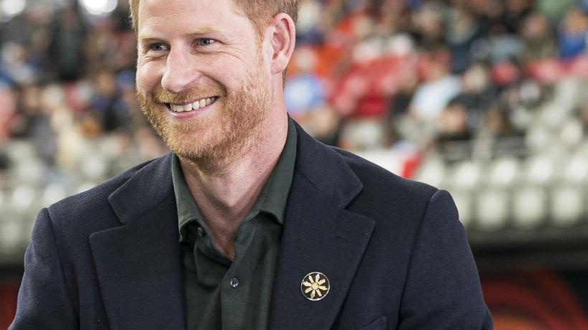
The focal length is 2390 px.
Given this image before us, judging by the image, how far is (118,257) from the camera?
142 inches

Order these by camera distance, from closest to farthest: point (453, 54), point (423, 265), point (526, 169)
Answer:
point (423, 265) → point (526, 169) → point (453, 54)

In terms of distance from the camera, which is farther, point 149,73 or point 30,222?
point 30,222

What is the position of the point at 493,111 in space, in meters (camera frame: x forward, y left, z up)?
(15.58, -1.30, 0.35)

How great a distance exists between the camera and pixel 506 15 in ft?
60.3

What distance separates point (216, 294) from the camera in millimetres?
3537

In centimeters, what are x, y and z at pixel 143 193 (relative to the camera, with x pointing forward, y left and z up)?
(375, 24, -4)

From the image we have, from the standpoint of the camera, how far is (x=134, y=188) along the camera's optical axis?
3.77 metres

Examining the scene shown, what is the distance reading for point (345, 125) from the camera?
17.1 m

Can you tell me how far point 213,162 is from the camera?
11.4 ft

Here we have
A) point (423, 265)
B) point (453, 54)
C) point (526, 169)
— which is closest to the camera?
point (423, 265)

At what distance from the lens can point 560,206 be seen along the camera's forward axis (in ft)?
48.4

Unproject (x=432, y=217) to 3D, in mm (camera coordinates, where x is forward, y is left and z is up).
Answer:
(3453, -200, -76)

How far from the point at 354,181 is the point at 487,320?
30 centimetres

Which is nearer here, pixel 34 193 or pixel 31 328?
pixel 31 328

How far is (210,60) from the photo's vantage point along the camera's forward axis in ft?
10.9

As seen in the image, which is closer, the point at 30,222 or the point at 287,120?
the point at 287,120

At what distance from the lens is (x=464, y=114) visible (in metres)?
15.7

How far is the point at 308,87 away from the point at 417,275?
1455 cm

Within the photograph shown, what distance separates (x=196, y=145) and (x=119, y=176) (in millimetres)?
462

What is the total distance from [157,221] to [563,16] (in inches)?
581

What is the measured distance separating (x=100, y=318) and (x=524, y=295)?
12142 mm

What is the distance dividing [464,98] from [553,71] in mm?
1147
